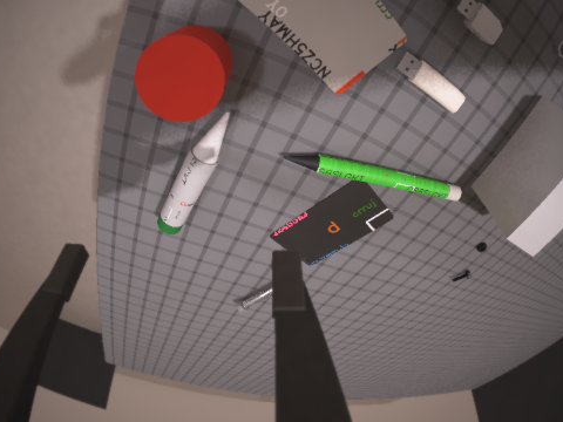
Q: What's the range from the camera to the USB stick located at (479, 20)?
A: Approximately 120 millimeters
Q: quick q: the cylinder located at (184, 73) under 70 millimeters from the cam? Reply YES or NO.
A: NO
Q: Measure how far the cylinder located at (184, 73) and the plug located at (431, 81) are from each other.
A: Approximately 132 millimeters
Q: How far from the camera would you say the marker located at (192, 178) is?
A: Approximately 176 millimeters
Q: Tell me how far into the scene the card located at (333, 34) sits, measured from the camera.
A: Approximately 139 millimeters
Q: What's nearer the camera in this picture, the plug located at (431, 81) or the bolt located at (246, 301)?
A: The plug
